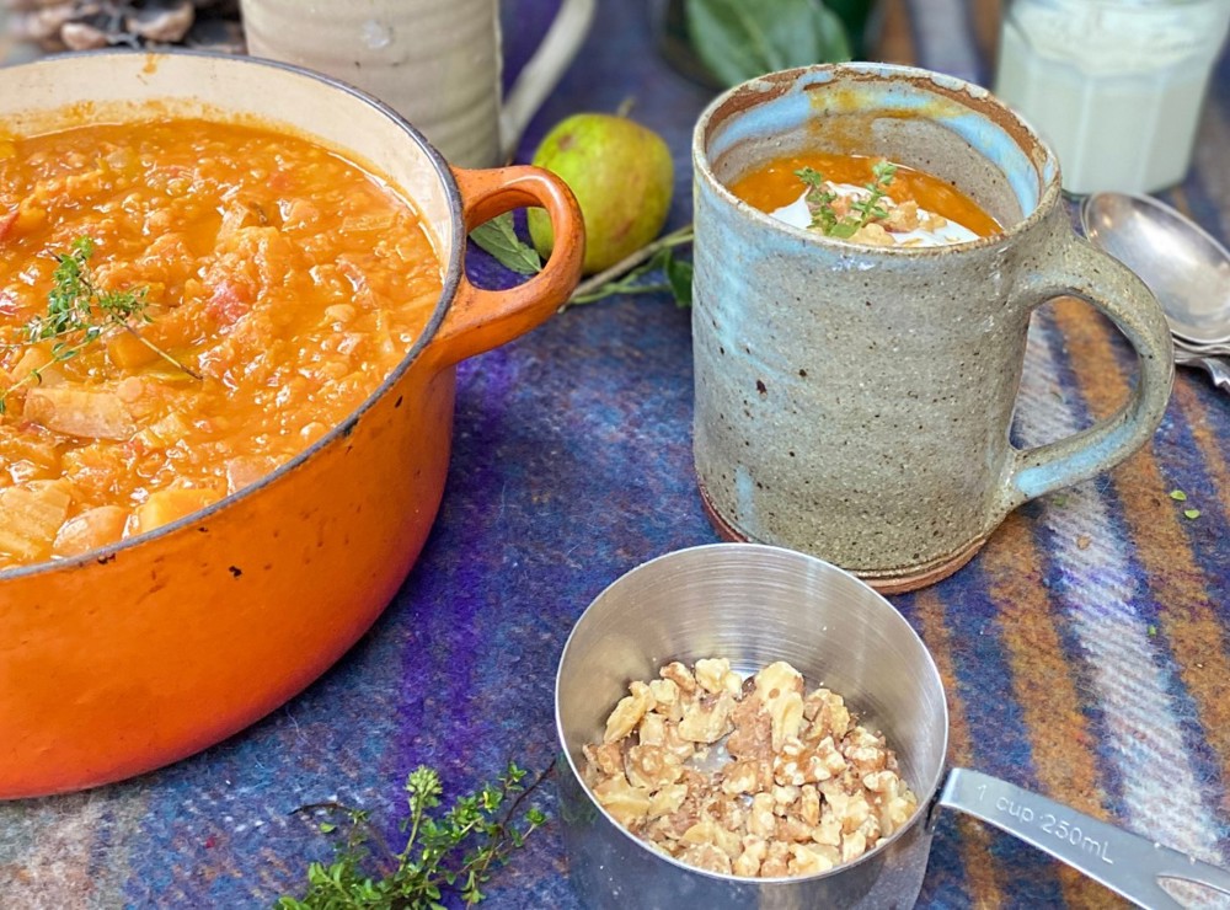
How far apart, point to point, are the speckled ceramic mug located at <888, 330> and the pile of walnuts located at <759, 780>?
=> Approximately 105 millimeters.
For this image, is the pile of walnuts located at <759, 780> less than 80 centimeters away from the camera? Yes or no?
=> yes
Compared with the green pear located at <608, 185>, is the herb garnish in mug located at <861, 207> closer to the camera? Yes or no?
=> yes
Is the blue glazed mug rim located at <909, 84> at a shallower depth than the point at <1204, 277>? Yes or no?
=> yes
